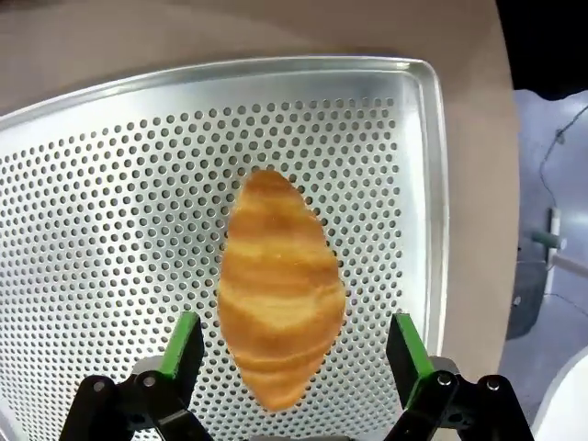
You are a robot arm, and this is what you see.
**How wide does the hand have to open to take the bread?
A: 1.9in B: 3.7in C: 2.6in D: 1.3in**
C

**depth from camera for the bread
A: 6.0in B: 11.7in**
A

